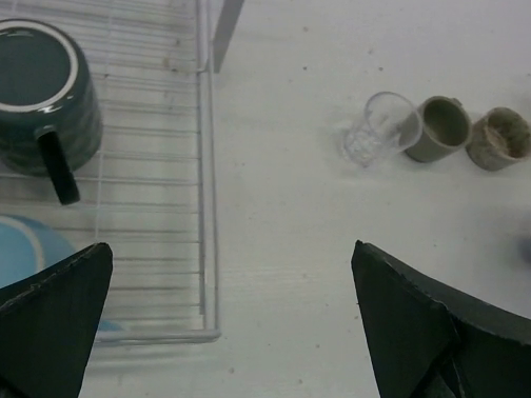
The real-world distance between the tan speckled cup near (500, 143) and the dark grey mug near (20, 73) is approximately 53.7cm.
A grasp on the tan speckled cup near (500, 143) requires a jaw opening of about 8.1cm.
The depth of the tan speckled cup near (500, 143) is 52.3cm.
